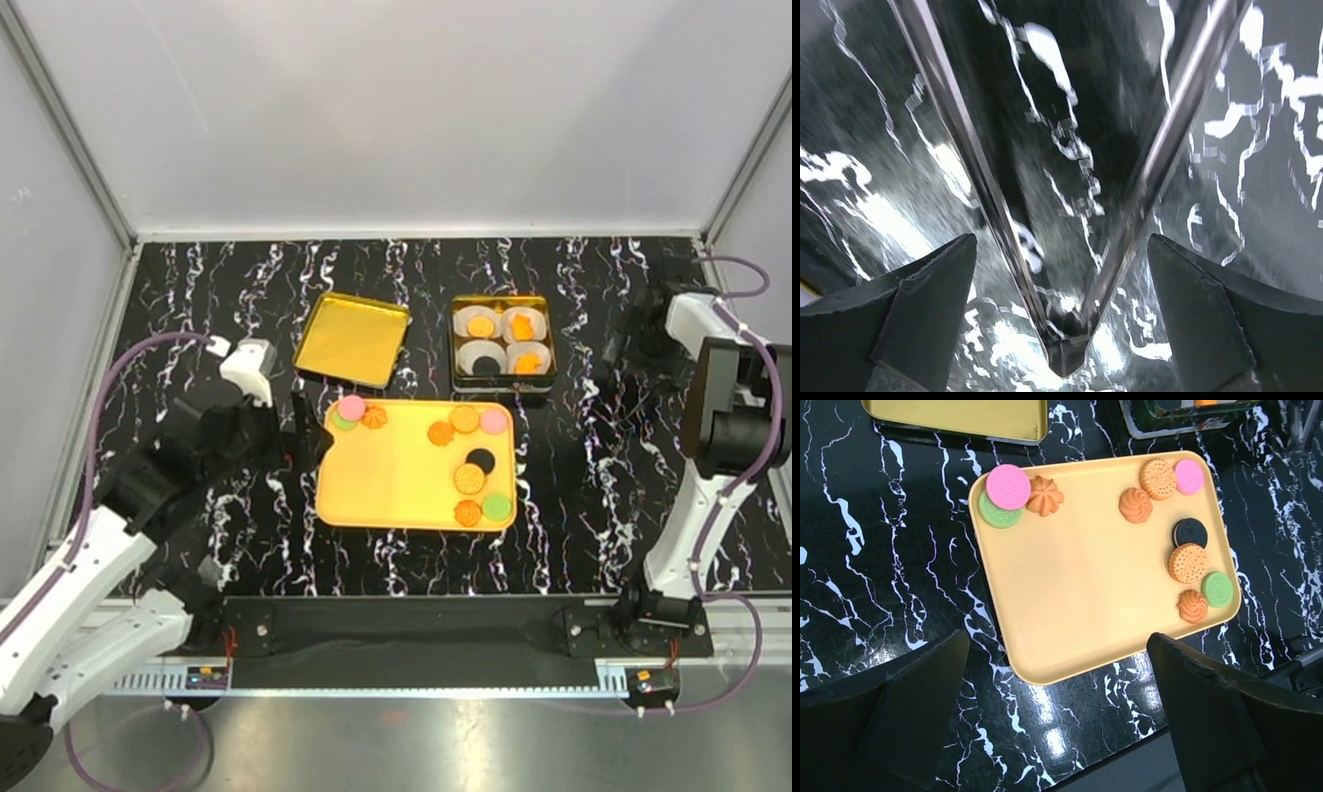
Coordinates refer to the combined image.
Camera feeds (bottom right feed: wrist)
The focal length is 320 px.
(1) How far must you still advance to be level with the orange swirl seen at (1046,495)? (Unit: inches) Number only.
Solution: 8.4
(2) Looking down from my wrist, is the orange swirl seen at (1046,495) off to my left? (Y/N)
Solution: Y
